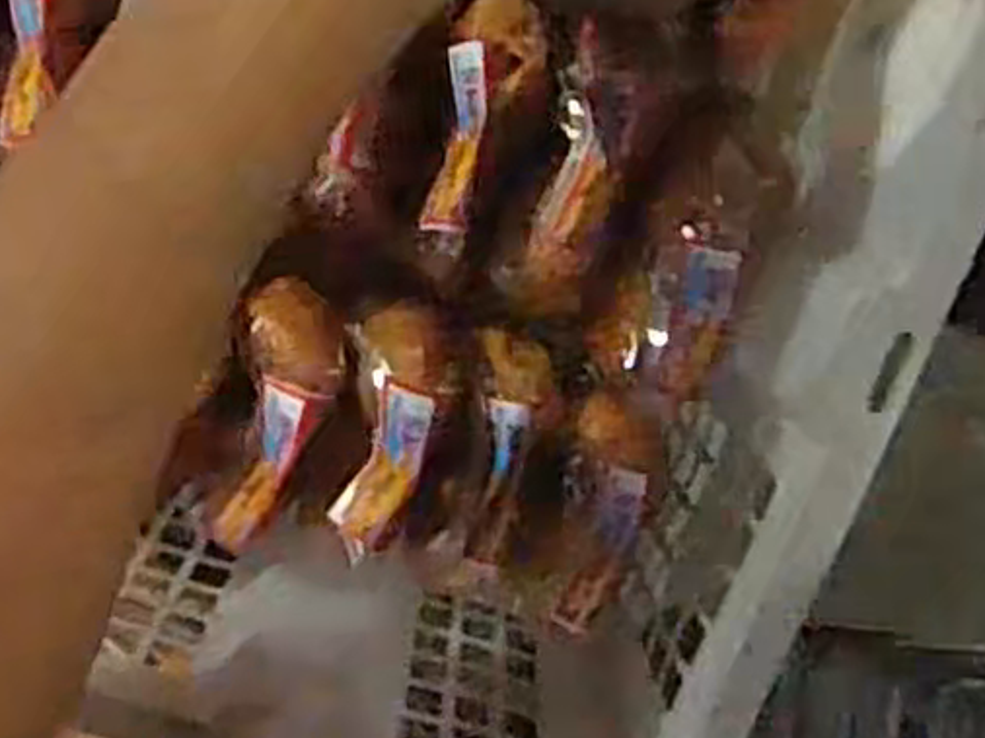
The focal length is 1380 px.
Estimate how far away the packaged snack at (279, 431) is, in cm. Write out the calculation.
Opposite edges: (286, 276), (237, 552)
Real size ≈ 8.3 cm
Apparent size = sqrt((286 - 237)^2 + (552 - 276)^2) = 280 px
Depth = focal length * real size / apparent size = 1380 * 8.3 / 280 = 40.9 cm
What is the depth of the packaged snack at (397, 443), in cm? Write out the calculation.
Opposite edges: (413, 299), (378, 551)
Real size ≈ 7.5 cm
Apparent size = sqrt((413 - 378)^2 + (551 - 299)^2) = 254 px
Depth = focal length * real size / apparent size = 1380 * 7.5 / 254 = 40.7 cm
